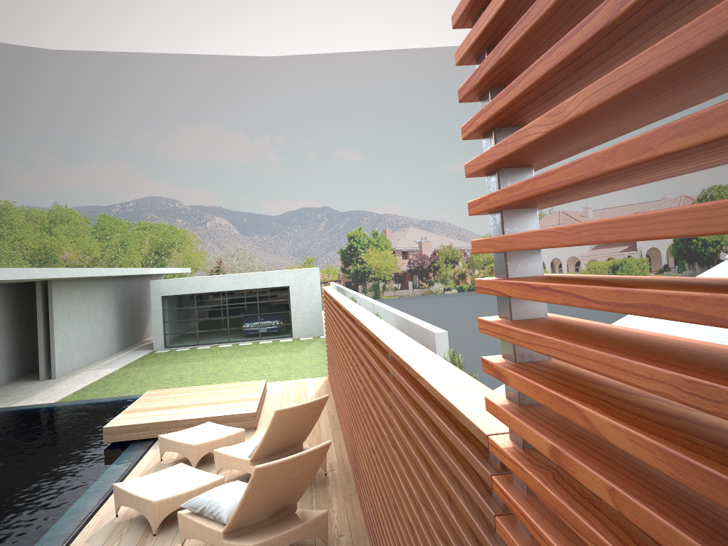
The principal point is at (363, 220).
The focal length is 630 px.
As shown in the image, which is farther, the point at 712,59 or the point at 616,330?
the point at 616,330

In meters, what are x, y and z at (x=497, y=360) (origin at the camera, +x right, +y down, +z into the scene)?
(0.28, 0.29, 1.32)

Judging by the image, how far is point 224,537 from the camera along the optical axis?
14.8 ft

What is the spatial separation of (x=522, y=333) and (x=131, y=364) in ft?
72.8

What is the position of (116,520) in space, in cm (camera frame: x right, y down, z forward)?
(-223, 270, 566)

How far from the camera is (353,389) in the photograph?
545 cm

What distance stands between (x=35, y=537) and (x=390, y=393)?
421cm

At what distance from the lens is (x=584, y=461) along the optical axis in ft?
2.98

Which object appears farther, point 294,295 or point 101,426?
point 294,295

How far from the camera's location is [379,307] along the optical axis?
48.8 ft

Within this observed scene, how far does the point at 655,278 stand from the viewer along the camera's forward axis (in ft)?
2.92

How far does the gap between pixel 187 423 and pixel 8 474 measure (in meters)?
2.10

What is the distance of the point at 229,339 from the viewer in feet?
83.6

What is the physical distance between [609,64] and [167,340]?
86.0 ft

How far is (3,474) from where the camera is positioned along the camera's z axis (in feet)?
24.1

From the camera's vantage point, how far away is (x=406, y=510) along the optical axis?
8.95 feet

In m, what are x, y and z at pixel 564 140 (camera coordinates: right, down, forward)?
(0.32, -0.13, 1.01)

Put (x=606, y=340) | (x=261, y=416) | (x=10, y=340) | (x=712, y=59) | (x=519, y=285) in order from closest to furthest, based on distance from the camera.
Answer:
(x=712, y=59) < (x=606, y=340) < (x=519, y=285) < (x=261, y=416) < (x=10, y=340)

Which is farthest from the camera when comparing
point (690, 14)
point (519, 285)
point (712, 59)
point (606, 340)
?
point (519, 285)

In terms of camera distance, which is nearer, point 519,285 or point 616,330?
point 616,330

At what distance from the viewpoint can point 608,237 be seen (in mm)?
776

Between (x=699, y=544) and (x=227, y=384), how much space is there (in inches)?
422

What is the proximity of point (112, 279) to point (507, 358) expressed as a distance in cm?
2626
